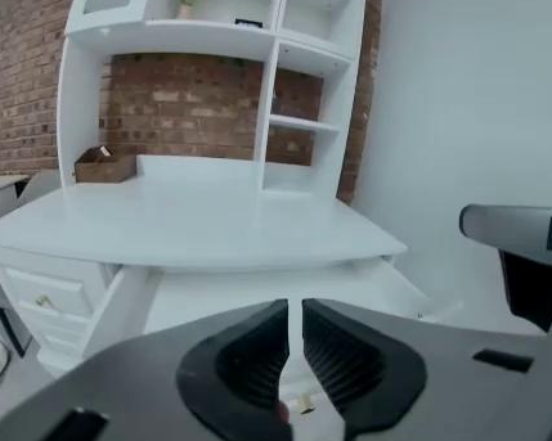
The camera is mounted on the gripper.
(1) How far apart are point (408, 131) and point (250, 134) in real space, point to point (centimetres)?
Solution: 72.5 centimetres
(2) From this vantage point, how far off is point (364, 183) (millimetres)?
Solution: 1001 millimetres
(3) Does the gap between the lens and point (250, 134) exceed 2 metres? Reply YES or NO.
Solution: NO
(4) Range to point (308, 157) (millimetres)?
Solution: 950 millimetres
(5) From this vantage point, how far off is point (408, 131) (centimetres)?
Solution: 69.9 centimetres
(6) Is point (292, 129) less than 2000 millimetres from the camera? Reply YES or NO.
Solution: YES
